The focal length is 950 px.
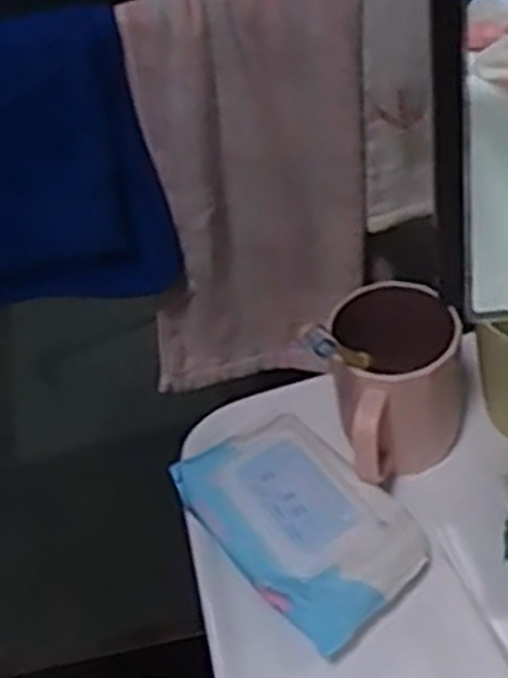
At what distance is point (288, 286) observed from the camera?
686 mm

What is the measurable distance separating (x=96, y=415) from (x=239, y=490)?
4.295 feet

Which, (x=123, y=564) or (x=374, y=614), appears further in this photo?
(x=123, y=564)

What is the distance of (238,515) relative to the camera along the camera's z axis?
601mm

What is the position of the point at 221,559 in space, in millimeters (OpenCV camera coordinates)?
(-19, 132, 600)

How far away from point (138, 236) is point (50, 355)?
3.962 feet

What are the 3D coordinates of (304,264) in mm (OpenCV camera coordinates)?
(36, -53, 671)

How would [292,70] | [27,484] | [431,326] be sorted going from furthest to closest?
[27,484] > [431,326] > [292,70]

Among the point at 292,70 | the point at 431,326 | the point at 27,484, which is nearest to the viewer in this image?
the point at 292,70

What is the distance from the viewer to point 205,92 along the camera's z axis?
55.7 centimetres

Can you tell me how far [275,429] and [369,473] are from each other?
0.271 ft

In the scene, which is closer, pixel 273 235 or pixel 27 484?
pixel 273 235

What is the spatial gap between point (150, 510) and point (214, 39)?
1.438 m

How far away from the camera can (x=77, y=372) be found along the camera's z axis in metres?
1.835

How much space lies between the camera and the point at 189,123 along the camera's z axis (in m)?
0.570

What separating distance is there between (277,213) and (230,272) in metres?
0.060

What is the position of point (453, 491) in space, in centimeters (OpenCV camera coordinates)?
(13.4, 10.1, 65.3)

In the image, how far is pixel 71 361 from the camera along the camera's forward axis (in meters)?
1.817

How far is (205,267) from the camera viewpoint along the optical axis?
0.653 m

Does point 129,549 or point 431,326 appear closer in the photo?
point 431,326

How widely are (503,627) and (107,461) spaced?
4.494ft

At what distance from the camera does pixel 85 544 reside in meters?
1.896

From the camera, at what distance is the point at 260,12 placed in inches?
20.91
